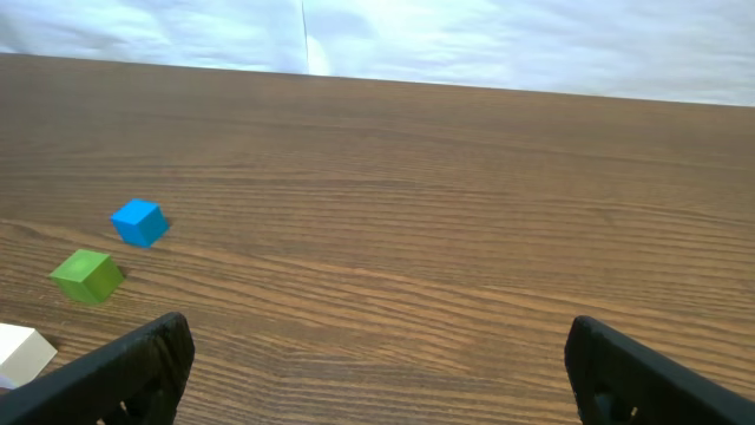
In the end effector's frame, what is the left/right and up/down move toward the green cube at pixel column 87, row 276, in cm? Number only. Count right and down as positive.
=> -19.8, 8.5
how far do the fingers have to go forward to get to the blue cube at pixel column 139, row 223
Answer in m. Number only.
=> 0.187
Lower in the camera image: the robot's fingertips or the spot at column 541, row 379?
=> the spot at column 541, row 379
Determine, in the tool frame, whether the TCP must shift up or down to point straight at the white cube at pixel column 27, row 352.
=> down
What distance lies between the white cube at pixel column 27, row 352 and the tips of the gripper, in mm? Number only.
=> 244
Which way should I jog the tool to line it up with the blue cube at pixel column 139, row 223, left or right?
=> left
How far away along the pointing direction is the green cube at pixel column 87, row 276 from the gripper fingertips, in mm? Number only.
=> 133
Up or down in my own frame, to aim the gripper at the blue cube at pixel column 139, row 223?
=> down
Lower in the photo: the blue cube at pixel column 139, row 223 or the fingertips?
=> the fingertips
